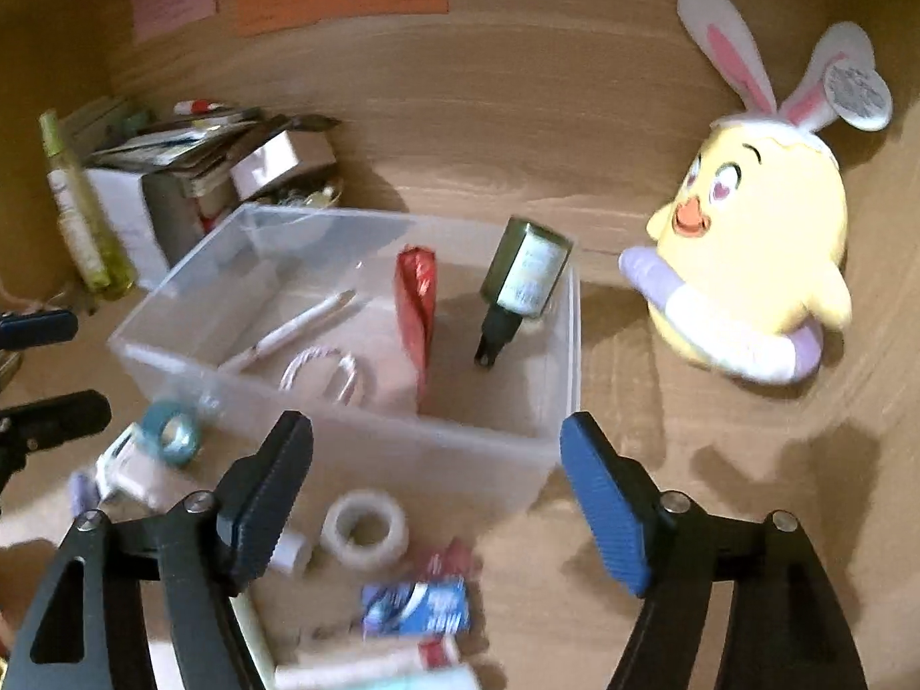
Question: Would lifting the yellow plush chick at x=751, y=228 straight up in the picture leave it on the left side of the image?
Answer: no

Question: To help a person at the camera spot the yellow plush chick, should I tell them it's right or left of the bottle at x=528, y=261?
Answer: right

